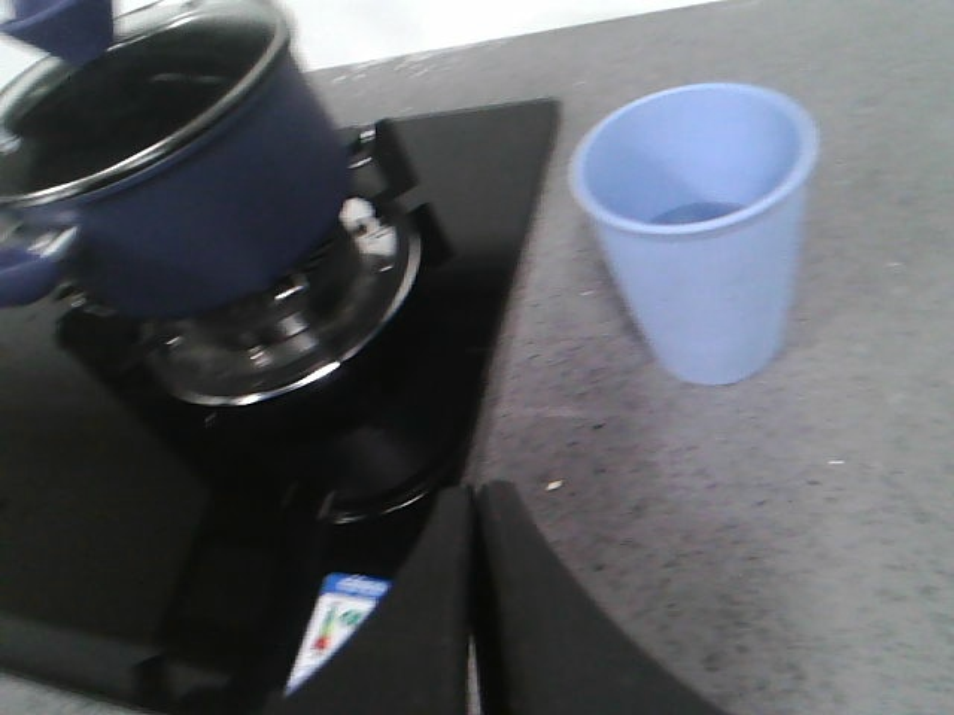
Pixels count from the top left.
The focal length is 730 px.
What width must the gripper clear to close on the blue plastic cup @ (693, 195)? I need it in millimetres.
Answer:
77
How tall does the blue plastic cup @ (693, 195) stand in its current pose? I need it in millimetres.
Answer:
108
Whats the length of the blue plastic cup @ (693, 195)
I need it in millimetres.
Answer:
112
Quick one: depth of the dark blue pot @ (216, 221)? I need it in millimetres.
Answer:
300
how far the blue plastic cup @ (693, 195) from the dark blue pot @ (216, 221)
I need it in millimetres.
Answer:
199
